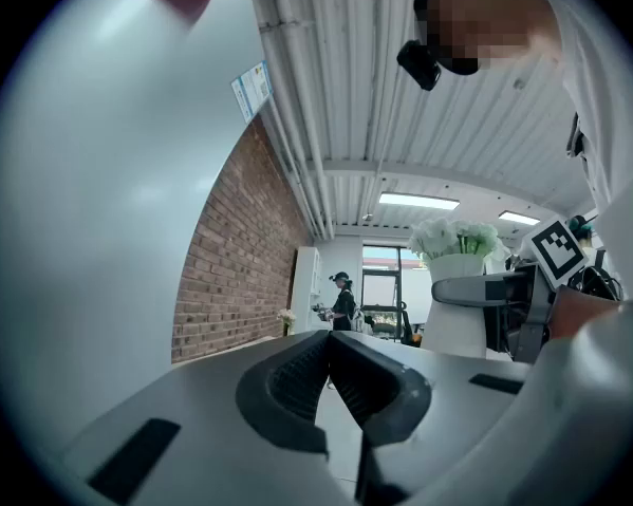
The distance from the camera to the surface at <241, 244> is 1134 millimeters.
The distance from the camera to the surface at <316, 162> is 1541 millimeters.
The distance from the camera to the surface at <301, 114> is 1317 millimeters.
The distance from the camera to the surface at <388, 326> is 2923 millimeters.
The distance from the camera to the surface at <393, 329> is 2905 millimeters.
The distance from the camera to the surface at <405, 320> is 2465 millimeters.
